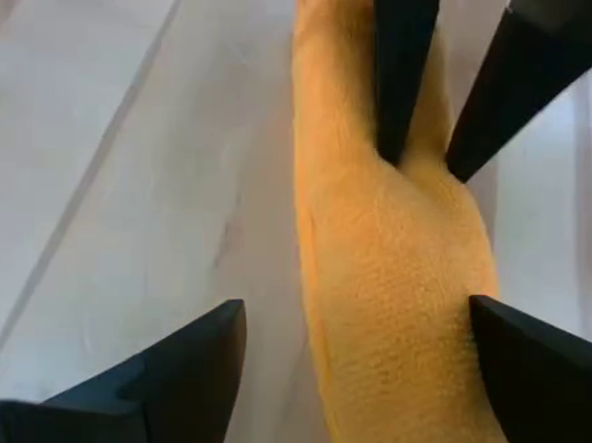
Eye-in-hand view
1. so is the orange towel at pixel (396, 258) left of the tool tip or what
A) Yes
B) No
B) No
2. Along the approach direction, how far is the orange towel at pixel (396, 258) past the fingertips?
0.009 m
